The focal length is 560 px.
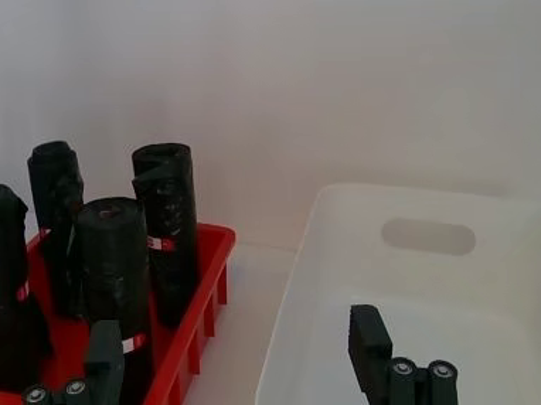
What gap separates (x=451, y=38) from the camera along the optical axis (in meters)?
0.490

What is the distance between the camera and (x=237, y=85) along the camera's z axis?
552mm

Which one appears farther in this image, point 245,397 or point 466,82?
point 466,82

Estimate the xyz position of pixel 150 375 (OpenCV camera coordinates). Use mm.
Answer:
(-85, 122, 397)

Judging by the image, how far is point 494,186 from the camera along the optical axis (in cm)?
54.6

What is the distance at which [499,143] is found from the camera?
1.724 ft

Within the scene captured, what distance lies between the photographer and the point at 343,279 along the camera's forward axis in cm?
53.4

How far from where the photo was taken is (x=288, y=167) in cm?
58.3

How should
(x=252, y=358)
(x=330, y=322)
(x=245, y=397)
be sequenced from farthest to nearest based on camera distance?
(x=330, y=322) > (x=252, y=358) > (x=245, y=397)

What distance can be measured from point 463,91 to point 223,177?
25.5 cm

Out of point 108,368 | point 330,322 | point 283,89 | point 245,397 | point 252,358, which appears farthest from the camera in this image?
point 283,89

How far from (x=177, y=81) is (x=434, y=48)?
24.9cm

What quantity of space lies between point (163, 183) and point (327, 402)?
202mm

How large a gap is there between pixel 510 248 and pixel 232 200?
0.276 metres

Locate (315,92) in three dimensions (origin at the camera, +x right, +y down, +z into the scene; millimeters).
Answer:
(43, -107, 539)

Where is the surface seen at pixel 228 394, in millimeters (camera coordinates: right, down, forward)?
(-32, 145, 434)

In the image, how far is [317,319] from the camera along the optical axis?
1.629ft

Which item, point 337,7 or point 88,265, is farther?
point 337,7

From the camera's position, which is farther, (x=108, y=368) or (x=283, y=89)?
(x=283, y=89)

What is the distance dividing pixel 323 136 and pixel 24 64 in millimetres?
338

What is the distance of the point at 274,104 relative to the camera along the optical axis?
0.553 meters

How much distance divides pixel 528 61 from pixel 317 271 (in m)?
0.255

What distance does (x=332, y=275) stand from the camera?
0.526 meters
